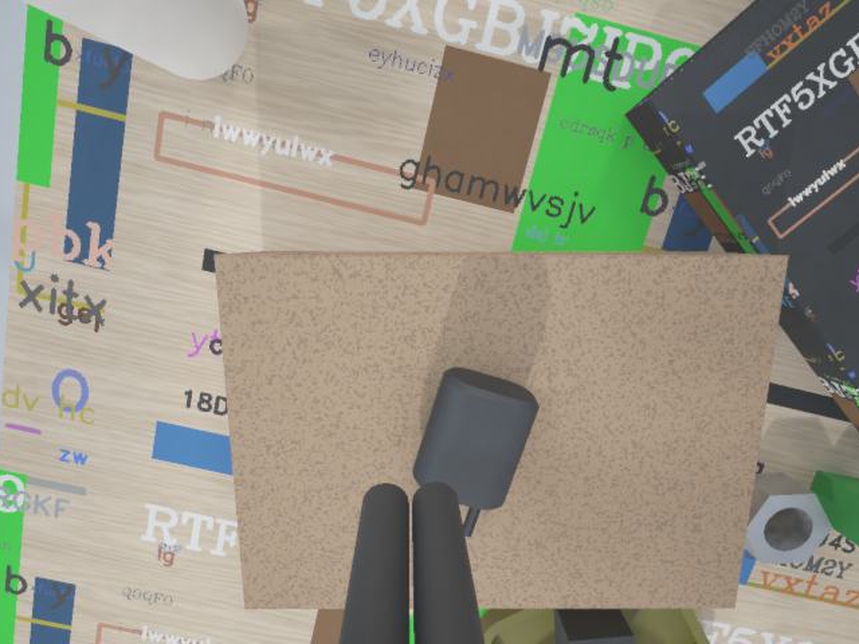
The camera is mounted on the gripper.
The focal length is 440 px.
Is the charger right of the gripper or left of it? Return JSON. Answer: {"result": "right"}
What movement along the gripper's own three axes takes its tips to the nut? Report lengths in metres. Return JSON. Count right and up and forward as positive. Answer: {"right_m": 0.199, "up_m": -0.080, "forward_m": 0.093}
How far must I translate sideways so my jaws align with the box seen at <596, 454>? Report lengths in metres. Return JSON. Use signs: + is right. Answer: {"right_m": 0.076}
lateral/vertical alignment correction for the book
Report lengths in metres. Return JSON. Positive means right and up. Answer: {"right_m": 0.193, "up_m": 0.089}
